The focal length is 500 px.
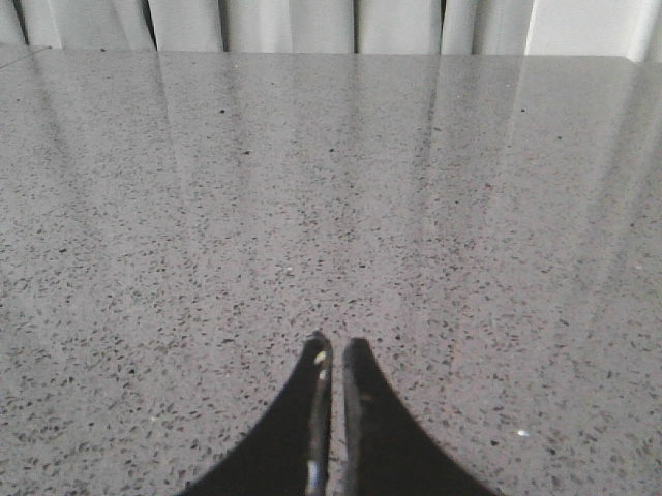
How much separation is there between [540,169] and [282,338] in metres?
0.224

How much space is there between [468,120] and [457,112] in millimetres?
21

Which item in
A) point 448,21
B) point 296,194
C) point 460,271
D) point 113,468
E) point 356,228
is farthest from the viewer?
point 448,21

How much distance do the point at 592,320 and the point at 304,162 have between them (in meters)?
0.205

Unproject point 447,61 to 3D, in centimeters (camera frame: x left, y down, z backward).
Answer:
(-12.7, -19.9, -57.4)

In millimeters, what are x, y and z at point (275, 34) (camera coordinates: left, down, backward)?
(70, -240, -602)

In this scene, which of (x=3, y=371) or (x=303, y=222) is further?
(x=303, y=222)

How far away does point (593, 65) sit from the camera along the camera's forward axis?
55.9cm

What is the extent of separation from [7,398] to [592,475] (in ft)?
0.644

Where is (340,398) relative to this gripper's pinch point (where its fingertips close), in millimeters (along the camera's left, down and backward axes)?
(0, -3, 26)

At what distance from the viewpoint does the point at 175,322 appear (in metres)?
0.212

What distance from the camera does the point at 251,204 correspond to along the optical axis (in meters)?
0.299

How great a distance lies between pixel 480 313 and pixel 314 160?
175 millimetres

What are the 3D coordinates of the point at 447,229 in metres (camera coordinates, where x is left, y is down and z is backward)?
(-0.061, -0.004, -0.275)

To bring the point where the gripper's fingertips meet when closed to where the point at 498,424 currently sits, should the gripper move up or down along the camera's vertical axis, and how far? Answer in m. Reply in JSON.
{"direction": "down", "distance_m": 0.031}

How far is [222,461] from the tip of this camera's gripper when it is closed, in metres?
0.050

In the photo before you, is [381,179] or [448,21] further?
[448,21]

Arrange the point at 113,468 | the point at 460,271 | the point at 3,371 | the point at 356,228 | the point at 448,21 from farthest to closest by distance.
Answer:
1. the point at 448,21
2. the point at 356,228
3. the point at 460,271
4. the point at 3,371
5. the point at 113,468

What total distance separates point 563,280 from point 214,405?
0.541 feet

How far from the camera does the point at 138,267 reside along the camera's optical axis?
245 millimetres

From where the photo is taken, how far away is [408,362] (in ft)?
0.639

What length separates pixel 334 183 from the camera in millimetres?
322

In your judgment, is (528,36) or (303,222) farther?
(528,36)

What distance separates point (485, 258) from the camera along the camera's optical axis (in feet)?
0.827

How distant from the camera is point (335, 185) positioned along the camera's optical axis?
31.9 cm

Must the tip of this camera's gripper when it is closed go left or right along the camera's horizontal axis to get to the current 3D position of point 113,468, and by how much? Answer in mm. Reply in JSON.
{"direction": "left", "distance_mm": 69}

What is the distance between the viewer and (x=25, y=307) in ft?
0.724
